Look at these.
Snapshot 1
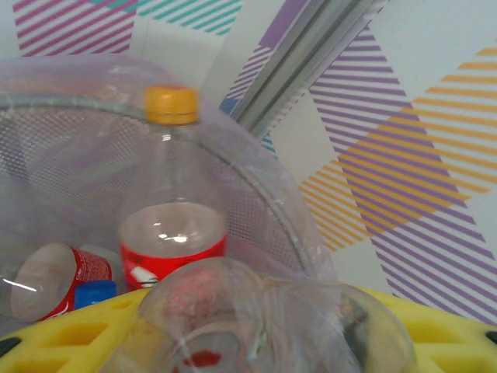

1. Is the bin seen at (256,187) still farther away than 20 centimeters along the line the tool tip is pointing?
no
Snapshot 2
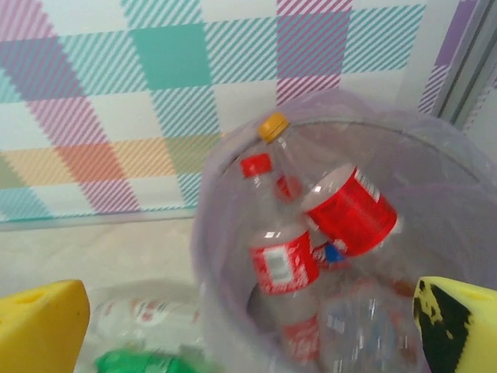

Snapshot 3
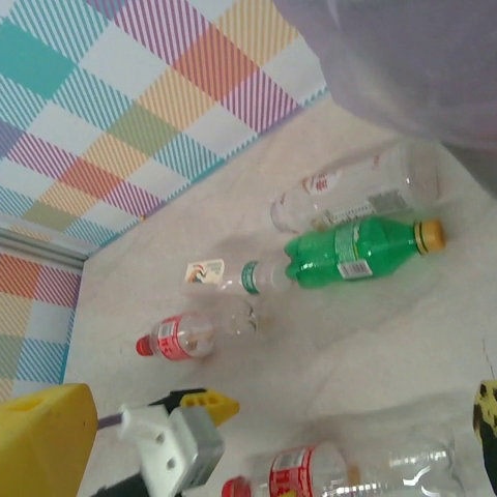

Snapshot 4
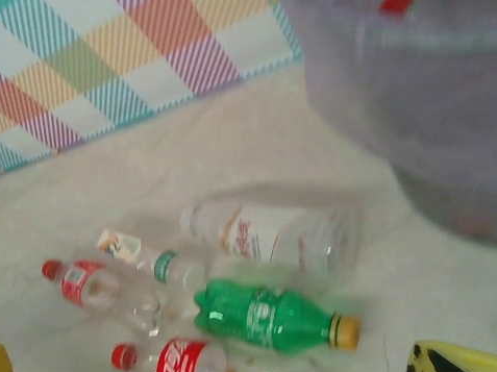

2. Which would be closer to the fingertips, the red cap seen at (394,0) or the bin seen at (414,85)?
The bin is the closer one.
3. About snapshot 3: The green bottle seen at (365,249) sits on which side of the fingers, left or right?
That's right.
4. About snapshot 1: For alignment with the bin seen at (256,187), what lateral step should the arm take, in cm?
I'd say 0.6 centimeters to the right.
